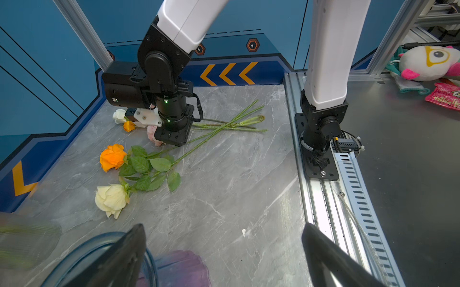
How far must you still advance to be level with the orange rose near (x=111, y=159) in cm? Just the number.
30.3
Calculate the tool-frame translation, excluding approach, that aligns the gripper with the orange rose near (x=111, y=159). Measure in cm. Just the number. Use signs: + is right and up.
-29.5, -14.6
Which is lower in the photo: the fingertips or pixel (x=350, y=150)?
the fingertips
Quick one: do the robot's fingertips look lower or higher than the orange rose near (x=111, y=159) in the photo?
lower
